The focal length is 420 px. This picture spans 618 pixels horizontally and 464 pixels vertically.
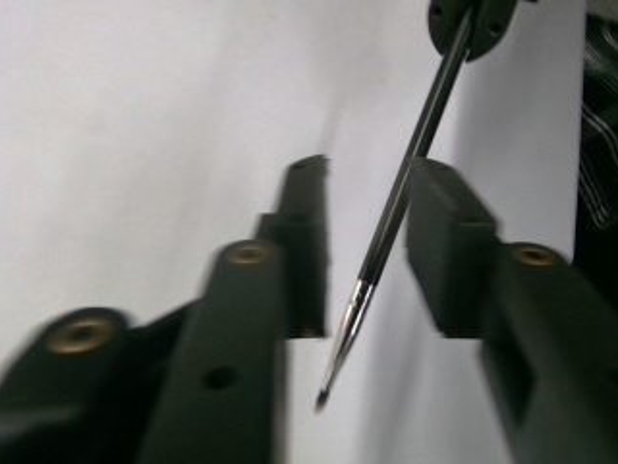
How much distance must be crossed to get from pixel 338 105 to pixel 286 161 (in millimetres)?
37

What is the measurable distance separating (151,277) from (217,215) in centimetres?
3.8

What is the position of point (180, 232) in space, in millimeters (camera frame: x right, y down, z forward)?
(-56, 0, 188)

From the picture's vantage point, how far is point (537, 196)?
0.566 feet

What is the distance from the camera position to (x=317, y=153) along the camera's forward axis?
7.50 inches

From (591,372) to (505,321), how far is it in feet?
0.068

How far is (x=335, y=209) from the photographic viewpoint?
18.2 cm

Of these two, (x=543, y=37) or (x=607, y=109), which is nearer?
(x=543, y=37)

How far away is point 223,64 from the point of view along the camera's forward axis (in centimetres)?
21.0

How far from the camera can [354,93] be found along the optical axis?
7.75 inches

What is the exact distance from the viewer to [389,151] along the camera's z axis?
0.612ft

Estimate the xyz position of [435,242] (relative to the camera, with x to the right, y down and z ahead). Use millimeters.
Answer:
(28, 2, 92)

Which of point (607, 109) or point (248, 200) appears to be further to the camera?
point (607, 109)

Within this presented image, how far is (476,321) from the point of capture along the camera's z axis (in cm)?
8.8

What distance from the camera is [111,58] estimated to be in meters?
0.219

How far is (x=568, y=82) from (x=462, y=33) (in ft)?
0.363

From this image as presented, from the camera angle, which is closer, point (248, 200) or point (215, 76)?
point (248, 200)
